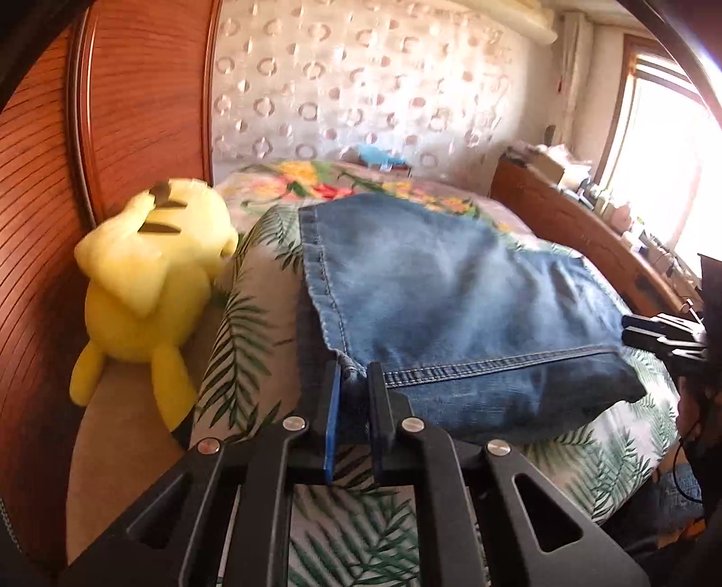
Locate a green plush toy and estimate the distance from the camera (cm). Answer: I'd need a view that shows the green plush toy, and this one doesn't.
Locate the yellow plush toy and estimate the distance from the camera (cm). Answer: (145, 280), 30 centimeters
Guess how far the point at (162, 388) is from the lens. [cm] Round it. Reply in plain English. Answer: The image puts the point at (162, 388) at a depth of 31 centimeters.
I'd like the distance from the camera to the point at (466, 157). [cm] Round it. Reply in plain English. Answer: The camera sees the point at (466, 157) at a depth of 187 centimeters.
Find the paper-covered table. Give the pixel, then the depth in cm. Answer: The camera can't see the paper-covered table from here.
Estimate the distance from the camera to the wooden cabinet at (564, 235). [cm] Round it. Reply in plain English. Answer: Looking through the camera, the wooden cabinet at (564, 235) is about 133 centimeters away.
